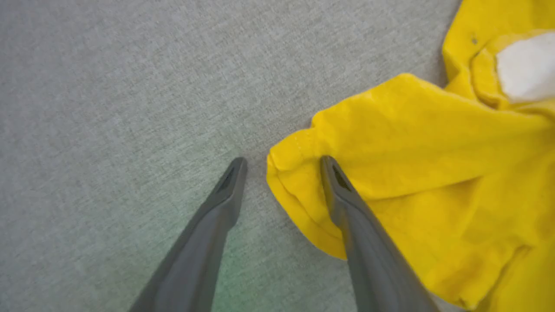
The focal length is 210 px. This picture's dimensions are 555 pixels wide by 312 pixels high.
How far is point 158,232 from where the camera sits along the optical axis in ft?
0.30

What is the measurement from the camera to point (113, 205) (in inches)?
3.71

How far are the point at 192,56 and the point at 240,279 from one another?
10.3 centimetres

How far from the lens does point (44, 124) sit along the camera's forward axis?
3.97 inches

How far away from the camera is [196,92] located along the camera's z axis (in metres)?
0.10

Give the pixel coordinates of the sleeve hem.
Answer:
(297, 149)

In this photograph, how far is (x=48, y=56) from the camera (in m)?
0.10

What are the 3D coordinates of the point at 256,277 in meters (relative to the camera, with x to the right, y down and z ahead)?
(-0.009, 0.057, 0.092)

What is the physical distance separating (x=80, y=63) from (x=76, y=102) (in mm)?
21

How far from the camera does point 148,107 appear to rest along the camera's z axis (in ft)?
0.32

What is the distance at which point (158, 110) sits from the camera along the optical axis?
0.10m

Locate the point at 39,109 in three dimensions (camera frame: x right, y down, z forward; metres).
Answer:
(-0.120, -0.019, 0.102)

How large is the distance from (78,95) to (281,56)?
0.10 m

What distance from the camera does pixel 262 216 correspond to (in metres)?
0.10
